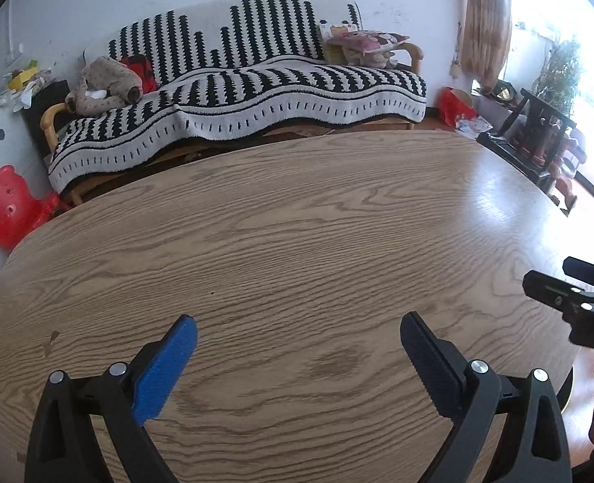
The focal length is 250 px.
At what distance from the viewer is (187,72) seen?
977 mm

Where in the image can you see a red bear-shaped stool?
(5, 206)

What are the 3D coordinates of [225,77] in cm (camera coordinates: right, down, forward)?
(-28.1, -64.9, 82.0)

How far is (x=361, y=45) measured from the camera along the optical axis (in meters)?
0.868

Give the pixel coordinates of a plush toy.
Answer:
(105, 84)

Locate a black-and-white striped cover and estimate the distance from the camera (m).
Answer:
(237, 88), 0.751 m

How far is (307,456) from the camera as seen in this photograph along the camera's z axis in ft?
0.424

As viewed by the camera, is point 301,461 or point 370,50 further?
point 370,50

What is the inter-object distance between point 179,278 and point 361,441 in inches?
8.77

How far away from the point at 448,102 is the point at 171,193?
2353mm

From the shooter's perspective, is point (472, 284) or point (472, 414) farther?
point (472, 284)

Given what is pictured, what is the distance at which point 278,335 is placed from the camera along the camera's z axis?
0.198m

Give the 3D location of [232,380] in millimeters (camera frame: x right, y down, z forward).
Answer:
(-50, 108, 171)

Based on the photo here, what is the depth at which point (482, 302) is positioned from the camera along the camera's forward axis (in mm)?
204

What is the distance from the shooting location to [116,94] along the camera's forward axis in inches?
28.40

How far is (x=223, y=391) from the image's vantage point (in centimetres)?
16.4

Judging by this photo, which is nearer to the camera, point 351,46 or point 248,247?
point 248,247

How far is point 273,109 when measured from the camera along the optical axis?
80.2cm

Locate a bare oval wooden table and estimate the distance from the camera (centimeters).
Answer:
(295, 233), 27.8 centimeters

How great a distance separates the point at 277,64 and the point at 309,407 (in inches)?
52.18

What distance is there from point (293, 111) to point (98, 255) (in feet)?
2.586
